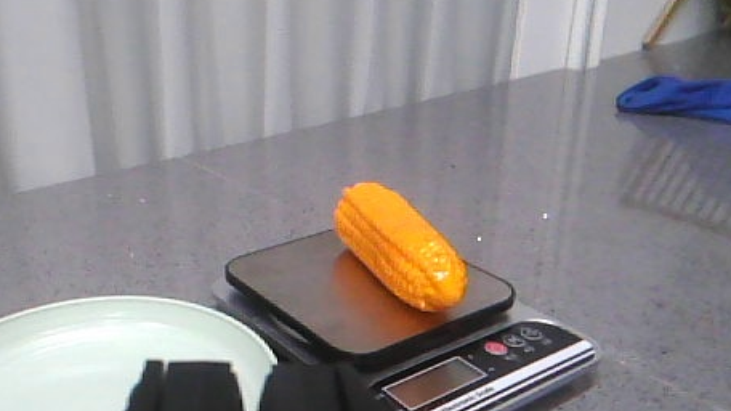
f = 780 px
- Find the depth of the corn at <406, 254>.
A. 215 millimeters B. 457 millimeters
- B.
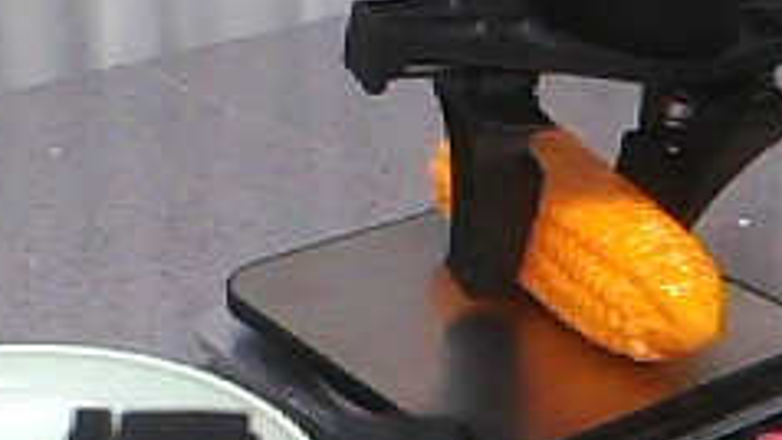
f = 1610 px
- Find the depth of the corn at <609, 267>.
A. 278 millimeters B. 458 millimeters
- B.
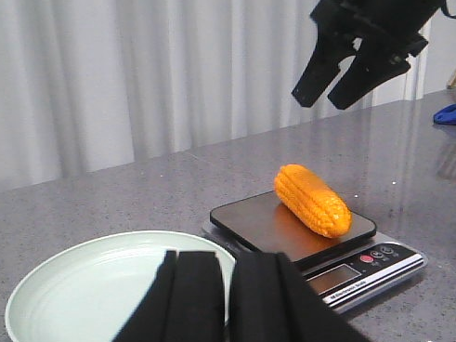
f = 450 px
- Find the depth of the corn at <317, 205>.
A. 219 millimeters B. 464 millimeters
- B.
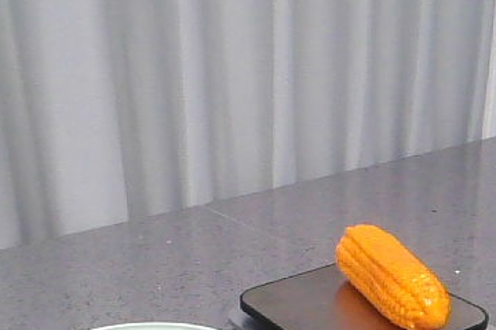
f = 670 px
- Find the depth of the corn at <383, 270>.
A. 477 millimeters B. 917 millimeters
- A.
